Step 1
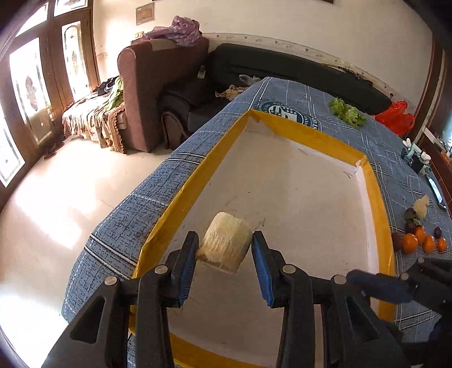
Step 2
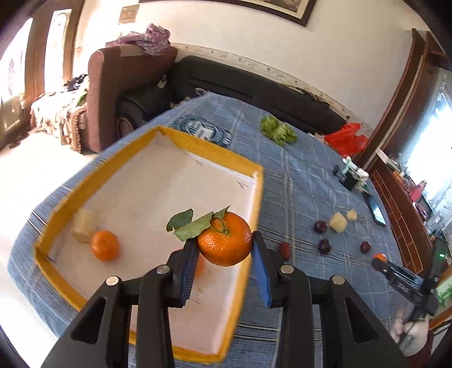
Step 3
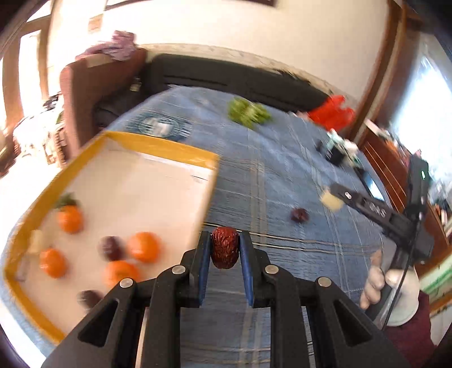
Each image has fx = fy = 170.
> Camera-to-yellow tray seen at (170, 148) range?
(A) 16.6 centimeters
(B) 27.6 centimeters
(B)
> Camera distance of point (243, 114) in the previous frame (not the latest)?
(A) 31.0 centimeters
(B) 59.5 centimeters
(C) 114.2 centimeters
(B)
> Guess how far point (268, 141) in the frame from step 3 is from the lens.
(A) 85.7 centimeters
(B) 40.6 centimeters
(B)
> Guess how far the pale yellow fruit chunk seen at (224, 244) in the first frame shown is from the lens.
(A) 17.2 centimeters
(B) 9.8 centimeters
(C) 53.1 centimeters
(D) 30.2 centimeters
(B)
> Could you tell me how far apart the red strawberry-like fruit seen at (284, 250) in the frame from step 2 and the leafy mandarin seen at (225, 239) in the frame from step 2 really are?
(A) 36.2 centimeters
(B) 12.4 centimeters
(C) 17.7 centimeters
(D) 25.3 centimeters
(C)
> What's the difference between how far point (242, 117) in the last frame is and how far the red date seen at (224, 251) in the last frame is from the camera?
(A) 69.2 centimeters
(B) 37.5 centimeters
(B)
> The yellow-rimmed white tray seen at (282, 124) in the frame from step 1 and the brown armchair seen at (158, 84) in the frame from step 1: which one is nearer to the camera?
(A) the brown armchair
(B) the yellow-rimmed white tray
(B)
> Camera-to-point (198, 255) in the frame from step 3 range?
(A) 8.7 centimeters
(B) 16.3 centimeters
(A)
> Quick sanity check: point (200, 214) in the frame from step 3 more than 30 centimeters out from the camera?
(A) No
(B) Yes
(A)
